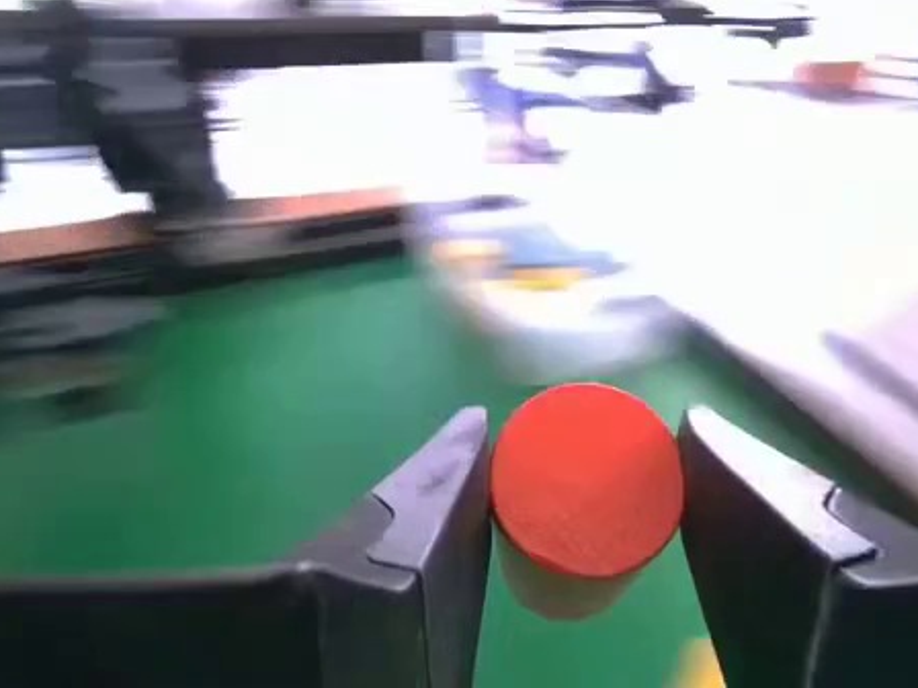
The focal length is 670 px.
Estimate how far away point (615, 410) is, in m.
0.104
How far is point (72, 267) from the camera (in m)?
0.526
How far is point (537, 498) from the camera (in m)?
0.096
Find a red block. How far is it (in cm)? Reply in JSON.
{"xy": [587, 488], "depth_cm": 9.8}
